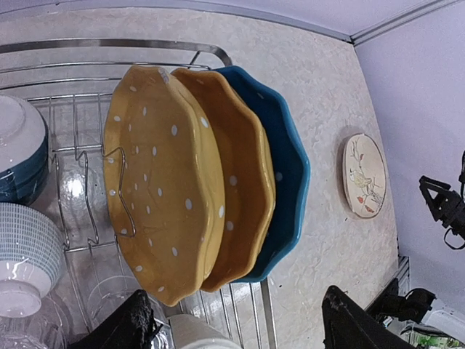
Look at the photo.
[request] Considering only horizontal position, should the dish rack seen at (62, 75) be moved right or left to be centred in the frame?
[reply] right
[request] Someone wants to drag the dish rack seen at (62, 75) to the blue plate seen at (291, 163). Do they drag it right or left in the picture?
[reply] right
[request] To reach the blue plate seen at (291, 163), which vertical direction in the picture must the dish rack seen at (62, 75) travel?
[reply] down
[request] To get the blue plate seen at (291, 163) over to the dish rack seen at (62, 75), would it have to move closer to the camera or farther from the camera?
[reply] farther
